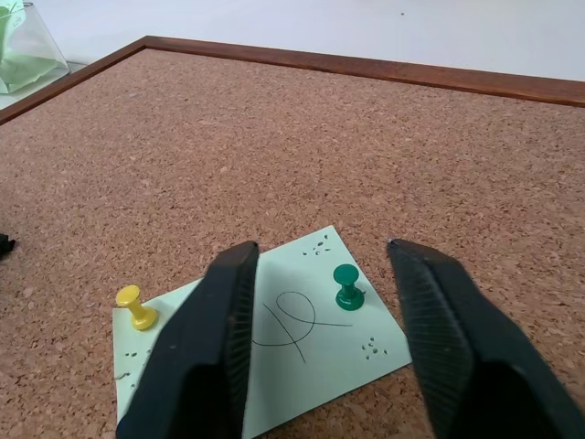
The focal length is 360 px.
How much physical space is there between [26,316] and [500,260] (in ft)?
0.487

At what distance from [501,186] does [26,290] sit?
0.169 m

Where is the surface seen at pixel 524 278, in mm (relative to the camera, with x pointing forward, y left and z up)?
(98, -65, -16)

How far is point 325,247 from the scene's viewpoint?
11.6 cm

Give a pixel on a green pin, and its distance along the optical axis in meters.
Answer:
[346,285], 0.093 meters

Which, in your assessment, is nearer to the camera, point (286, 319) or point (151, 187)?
point (286, 319)

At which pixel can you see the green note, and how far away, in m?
[265,343], 0.096 m

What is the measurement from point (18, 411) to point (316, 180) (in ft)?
0.380

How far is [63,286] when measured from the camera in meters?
0.123

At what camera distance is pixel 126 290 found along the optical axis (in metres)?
0.101

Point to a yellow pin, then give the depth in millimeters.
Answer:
(135, 306), 101 millimeters

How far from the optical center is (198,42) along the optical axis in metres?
0.271

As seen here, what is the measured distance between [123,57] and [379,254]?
272 mm

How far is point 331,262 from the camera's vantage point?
0.112m

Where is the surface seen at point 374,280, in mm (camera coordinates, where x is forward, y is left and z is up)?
(105, -25, -17)

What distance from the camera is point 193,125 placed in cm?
18.7

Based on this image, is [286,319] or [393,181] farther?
[393,181]

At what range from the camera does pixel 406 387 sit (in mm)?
83

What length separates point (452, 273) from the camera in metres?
0.078

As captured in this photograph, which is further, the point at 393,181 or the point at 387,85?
the point at 387,85
